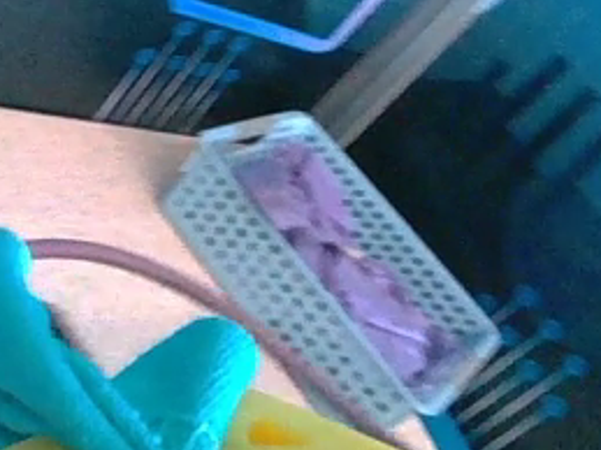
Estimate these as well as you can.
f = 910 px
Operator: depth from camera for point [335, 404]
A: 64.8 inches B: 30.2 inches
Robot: B: 30.2 inches
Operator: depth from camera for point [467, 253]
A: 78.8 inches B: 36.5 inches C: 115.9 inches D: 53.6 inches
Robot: B: 36.5 inches
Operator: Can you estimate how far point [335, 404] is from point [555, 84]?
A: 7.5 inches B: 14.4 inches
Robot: B: 14.4 inches
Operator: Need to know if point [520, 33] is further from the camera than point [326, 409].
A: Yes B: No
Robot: A: Yes
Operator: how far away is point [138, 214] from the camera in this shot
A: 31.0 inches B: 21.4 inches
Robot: A: 31.0 inches
